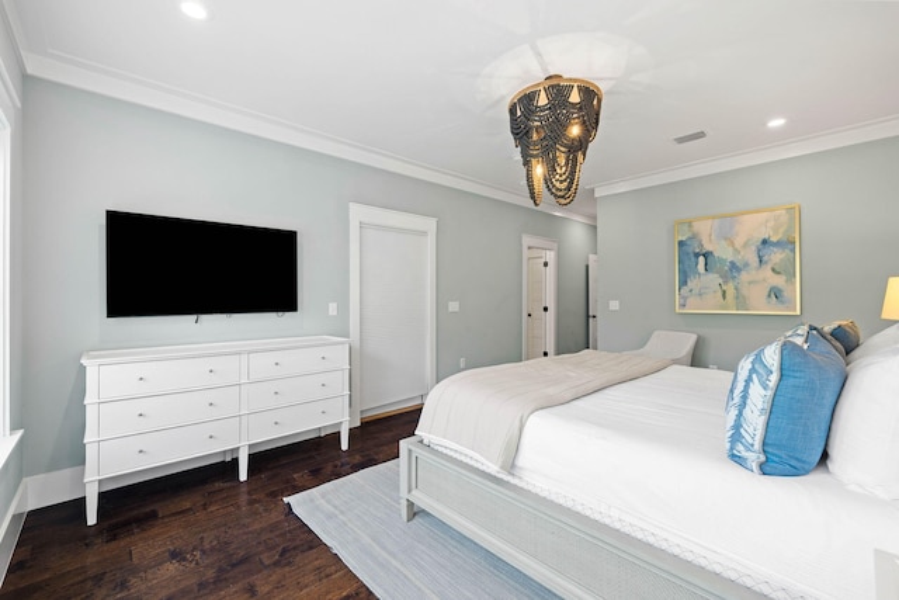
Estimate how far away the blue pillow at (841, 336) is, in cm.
192.7
